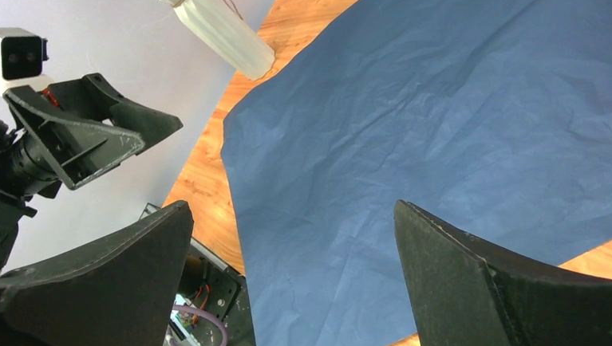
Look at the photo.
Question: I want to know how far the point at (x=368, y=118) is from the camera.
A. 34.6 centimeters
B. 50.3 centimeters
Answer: B

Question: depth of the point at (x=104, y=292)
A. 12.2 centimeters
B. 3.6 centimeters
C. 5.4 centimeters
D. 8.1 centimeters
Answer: D

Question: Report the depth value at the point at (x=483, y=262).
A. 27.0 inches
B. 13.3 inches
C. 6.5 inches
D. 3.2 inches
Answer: D

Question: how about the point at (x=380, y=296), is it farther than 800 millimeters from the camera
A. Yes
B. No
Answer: B

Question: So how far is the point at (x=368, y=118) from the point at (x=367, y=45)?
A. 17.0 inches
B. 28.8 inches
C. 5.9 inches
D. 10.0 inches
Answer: C

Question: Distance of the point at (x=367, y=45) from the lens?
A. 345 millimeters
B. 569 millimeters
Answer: B

